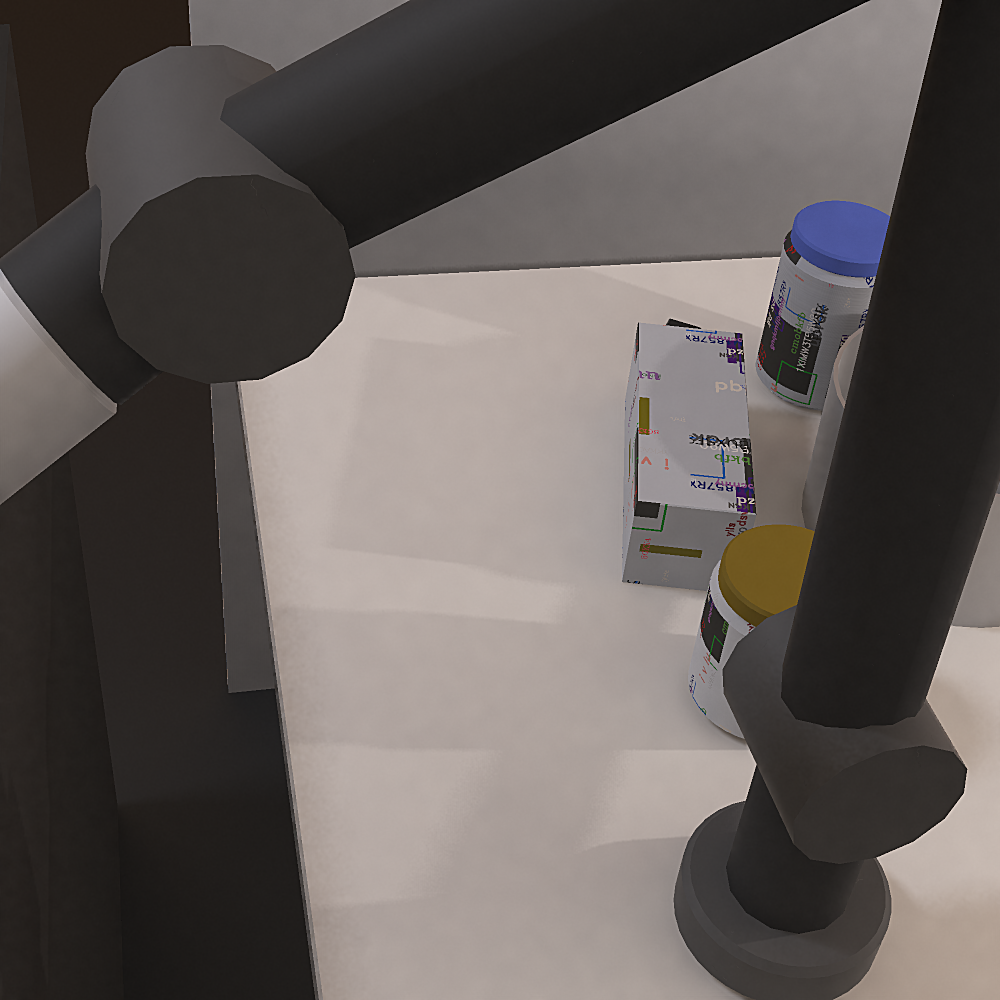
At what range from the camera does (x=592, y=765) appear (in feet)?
2.991

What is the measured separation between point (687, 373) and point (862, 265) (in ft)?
0.478

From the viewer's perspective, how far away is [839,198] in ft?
4.928

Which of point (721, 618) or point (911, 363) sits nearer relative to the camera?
point (911, 363)

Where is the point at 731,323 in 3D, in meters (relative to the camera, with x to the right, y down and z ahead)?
(0.187, -0.142, 1.259)

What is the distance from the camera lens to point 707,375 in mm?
1083

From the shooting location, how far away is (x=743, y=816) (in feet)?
2.589

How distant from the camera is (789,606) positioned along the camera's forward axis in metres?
0.871

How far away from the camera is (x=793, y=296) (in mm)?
1129

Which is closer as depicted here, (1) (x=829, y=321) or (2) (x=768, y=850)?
(2) (x=768, y=850)

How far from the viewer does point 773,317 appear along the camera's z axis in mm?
1160

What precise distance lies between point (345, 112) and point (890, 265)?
20.0 cm

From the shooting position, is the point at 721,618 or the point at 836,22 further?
the point at 836,22

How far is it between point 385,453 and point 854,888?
1.501 feet

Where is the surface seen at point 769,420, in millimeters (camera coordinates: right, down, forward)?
(202, -60, 1168)

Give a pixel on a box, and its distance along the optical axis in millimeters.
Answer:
(684, 455), 1016 millimeters

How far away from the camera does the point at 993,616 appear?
1015mm

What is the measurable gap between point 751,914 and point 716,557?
0.270 m
